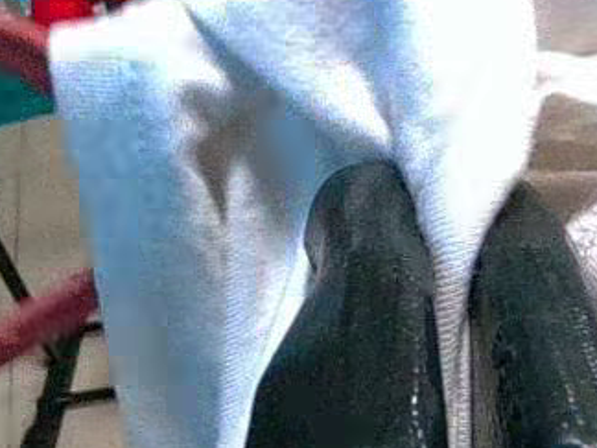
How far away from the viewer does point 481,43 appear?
0.272ft

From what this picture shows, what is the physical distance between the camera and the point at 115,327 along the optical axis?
110 mm

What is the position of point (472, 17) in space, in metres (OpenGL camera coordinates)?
(0.020, 0.024, -0.084)

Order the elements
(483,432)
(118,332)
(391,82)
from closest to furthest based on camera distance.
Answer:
(483,432), (391,82), (118,332)

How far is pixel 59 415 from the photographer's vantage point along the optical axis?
1146mm

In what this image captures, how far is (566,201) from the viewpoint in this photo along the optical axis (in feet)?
0.301

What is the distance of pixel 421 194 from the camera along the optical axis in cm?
7.9

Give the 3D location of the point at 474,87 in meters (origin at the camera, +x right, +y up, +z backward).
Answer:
(0.020, 0.015, -0.081)

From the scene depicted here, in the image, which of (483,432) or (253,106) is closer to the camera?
(483,432)

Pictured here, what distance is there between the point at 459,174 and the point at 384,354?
2.4 cm

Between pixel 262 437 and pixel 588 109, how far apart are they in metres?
0.059

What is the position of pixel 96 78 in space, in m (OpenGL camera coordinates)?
(-0.025, 0.018, -0.095)

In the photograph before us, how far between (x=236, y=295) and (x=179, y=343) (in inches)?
0.43

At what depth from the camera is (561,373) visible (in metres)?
0.061

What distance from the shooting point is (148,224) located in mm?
103

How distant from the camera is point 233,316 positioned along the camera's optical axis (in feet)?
0.352

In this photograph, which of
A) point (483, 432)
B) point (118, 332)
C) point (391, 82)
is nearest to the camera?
point (483, 432)

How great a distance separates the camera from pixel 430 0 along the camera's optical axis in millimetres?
84

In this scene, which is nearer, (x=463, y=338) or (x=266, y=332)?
(x=463, y=338)

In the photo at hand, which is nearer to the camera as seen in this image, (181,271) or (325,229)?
(325,229)

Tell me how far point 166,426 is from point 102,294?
0.022 m

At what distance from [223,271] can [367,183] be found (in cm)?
3.1
